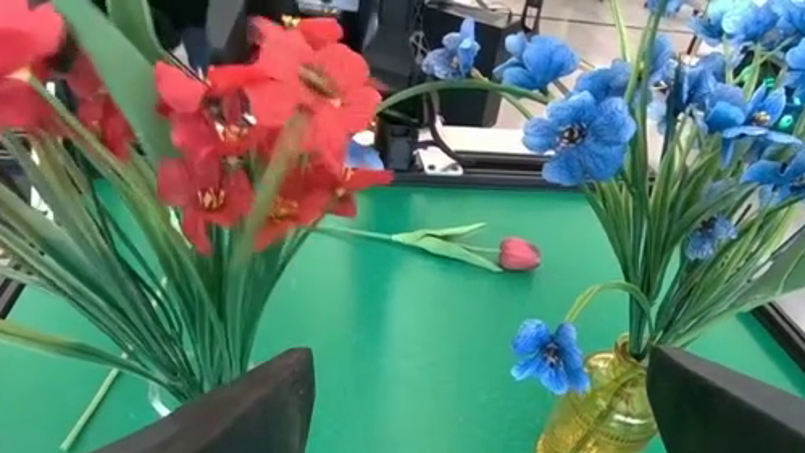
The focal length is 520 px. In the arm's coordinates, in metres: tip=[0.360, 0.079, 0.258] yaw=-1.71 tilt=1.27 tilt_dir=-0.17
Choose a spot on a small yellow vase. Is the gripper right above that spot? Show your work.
Small yellow vase: at (597, 428)
Where the gripper would land: below the image
Offset right in the image ~ 0.112 m
Offset up in the image ~ 0.125 m
Image right, in the arm's axes = (cos(yaw), sin(yaw)) = (cos(-1.71), sin(-1.71)) = (-0.139, -0.990)
Image up, in the arm's axes = (-sin(yaw), cos(yaw)) = (0.990, -0.139)
Move = offset right * image right + offset up * image up = 0.112 * (-0.139, -0.990) + 0.125 * (0.990, -0.139) = (0.108, -0.128) m
New position = tip + move = (0.360, 0.079) + (0.108, -0.128) = (0.468, -0.049) m
Length of the move = sqrt(0.108**2 + (-0.128)**2) = 0.167 m
Lined up (within 0.02 m)? 0.167 >= 0.02, so no
